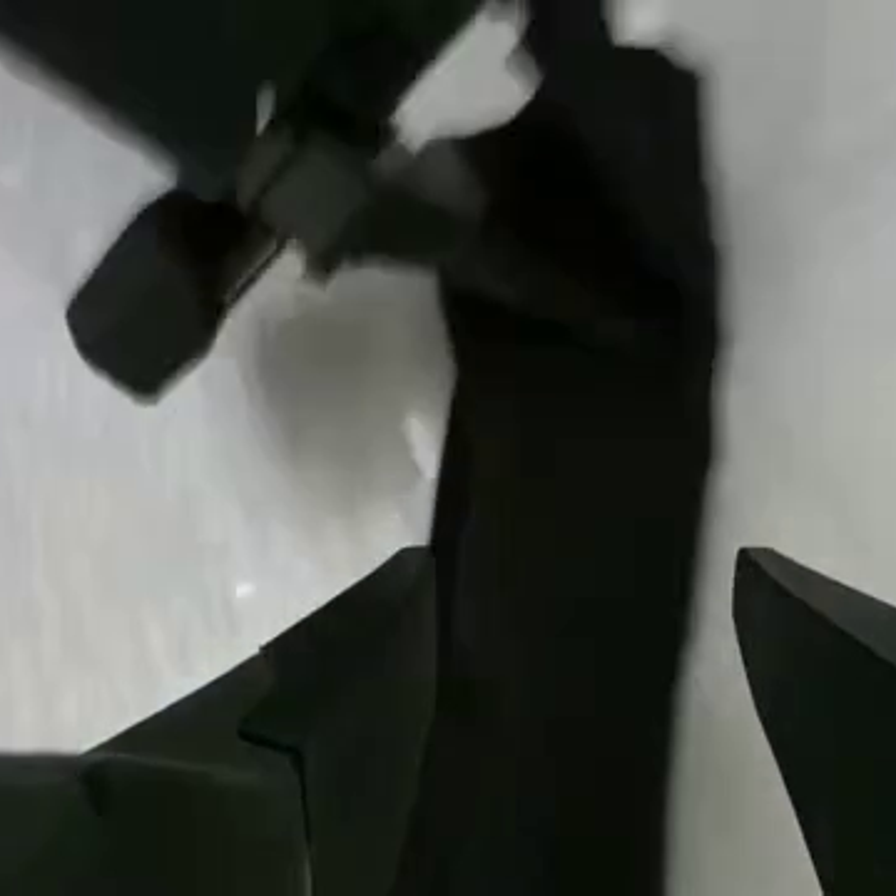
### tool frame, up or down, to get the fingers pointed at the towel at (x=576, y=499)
down

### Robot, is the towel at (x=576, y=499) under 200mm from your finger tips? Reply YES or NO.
YES

